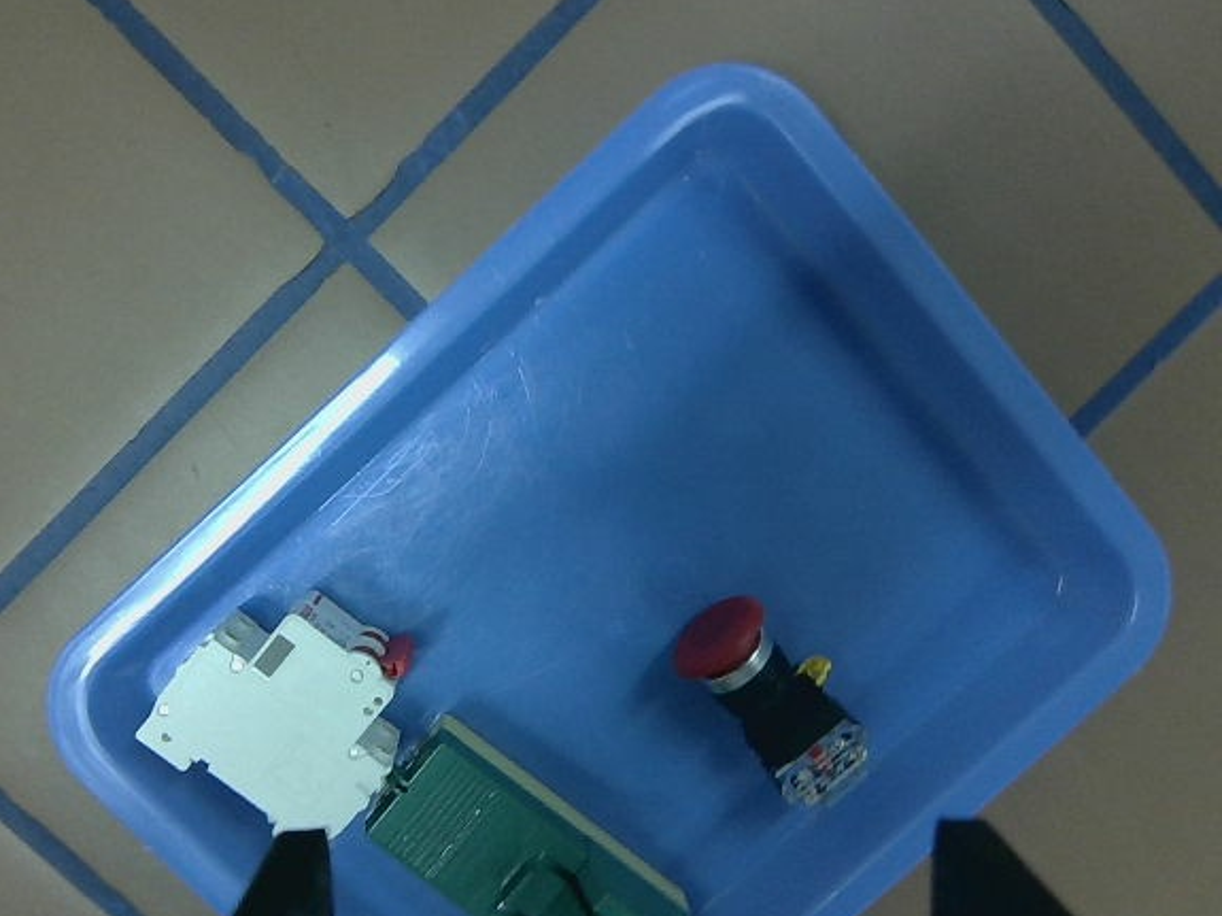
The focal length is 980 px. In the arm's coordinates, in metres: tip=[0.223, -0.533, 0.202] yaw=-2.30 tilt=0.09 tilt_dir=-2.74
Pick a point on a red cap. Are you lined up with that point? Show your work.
Red cap: pixel (723, 636)
Spot straight below the gripper: (539, 571)
Gap right in the image ≈ 0.063 m
Gap up in the image ≈ -0.019 m
Image right, in the arm's axes = (cos(yaw), sin(yaw)) = (cos(-2.30), sin(-2.30)) = (-0.666, -0.746)
Image up, in the arm's axes = (-sin(yaw), cos(yaw)) = (0.746, -0.666)
Move = gap right * image right + gap up * image up = 0.063 * (-0.666, -0.746) + (-0.019) * (0.746, -0.666) = (-0.056, -0.034) m
Goal = tip + move = (0.223, -0.533) + (-0.056, -0.034) = (0.167, -0.567) m
Distance to move = sqrt((-0.056)^2 + (-0.034)^2) = 0.066 m
Lined up (within 0.02 m)? 0.066 >= 0.02, so no
